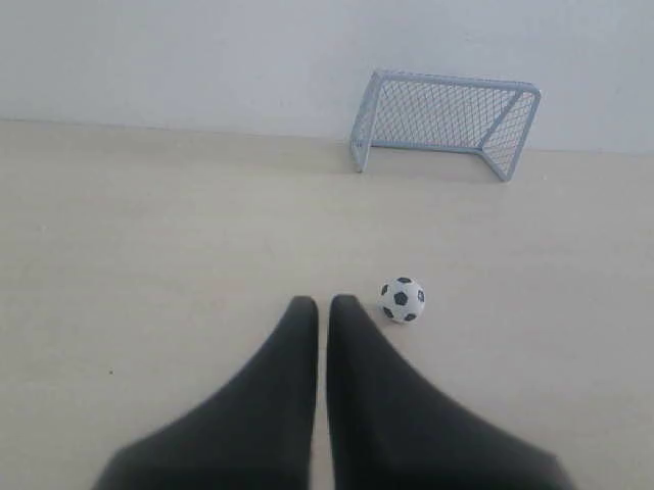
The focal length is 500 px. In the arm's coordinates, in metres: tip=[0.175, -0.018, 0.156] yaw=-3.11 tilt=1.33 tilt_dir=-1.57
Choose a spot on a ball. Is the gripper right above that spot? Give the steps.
Ball: at (402, 298)
Spot straight below the gripper: below the image
Offset right in the image ≈ 0.078 m
Offset up in the image ≈ 0.198 m
Image right, in the arm's axes = (cos(yaw), sin(yaw)) = (cos(-3.11), sin(-3.11)) = (-1.000, -0.032)
Image up, in the arm's axes = (-sin(yaw), cos(yaw)) = (0.032, -1.000)
Move = offset right × image right + offset up × image up = 0.078 × (-1.000, -0.032) + 0.198 × (0.032, -1.000) = (-0.072, -0.200) m
New position = tip + move = (0.175, -0.018) + (-0.072, -0.200) = (0.103, -0.218) m
Distance to move = √((-0.072)² + (-0.200)²) = 0.213 m
Lined up (within 0.02 m)? 0.213 ≥ 0.02, so no
